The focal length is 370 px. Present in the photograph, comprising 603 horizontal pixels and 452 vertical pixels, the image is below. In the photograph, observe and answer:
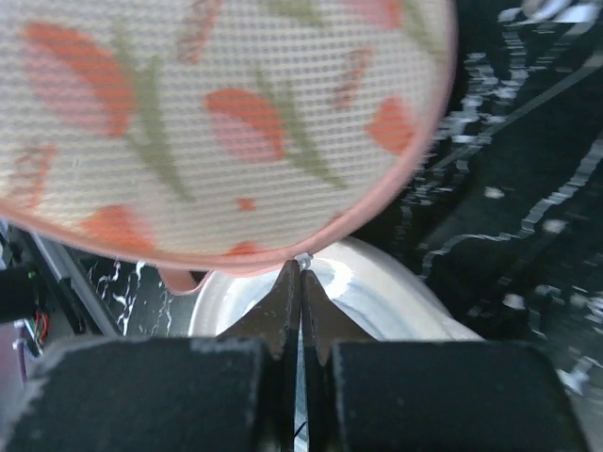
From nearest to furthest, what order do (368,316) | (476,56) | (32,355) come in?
(476,56) → (368,316) → (32,355)

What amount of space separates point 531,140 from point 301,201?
0.103 metres

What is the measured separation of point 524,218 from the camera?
15.7 cm

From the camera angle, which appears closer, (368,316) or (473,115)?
(473,115)

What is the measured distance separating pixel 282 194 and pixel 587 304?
130 mm

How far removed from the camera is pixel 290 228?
13.5cm

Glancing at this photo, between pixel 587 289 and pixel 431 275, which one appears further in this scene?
pixel 431 275

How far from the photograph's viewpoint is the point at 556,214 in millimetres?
150

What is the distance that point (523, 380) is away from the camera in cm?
3.2

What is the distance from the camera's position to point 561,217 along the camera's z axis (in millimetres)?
149

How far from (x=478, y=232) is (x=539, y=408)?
0.150 metres

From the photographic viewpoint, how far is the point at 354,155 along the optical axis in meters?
0.129

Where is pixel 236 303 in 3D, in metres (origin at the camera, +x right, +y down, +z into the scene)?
(-0.045, 0.048, 0.241)

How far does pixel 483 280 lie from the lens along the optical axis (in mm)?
167

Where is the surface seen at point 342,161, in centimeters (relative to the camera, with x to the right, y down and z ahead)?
(1.3, -2.4, 12.8)

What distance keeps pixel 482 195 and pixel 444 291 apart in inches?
1.91

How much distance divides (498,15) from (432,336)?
14.3cm

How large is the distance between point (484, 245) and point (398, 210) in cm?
4.4

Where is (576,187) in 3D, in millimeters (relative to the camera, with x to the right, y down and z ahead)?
(108, -17, 146)

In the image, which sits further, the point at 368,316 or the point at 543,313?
the point at 368,316

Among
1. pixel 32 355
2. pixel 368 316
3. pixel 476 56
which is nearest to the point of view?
pixel 476 56

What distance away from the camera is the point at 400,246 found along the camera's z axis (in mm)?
188

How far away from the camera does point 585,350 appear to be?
14.8 cm
